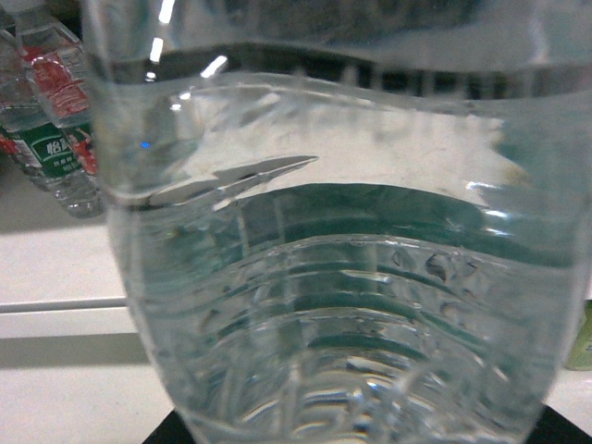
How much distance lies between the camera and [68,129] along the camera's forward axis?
338mm

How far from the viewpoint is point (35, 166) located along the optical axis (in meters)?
0.383

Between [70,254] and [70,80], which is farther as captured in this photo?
[70,254]

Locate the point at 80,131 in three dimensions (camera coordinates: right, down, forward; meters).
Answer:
(-0.206, -0.090, 0.338)

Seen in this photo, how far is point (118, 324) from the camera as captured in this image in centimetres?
33.1

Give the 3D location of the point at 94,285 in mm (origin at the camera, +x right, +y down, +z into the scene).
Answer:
(-195, 53, 345)

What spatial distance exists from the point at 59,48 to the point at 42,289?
0.220m

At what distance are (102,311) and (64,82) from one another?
20.1 centimetres

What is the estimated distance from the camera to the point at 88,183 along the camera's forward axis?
16.04 inches

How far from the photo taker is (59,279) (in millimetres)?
360

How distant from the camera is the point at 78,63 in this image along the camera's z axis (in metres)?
0.312

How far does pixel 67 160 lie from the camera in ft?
1.257

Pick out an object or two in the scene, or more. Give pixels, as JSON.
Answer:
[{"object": "water bottle", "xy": [351, 278]}]

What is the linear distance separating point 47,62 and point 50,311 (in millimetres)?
218

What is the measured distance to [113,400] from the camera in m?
0.505

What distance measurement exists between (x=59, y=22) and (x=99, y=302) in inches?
9.51
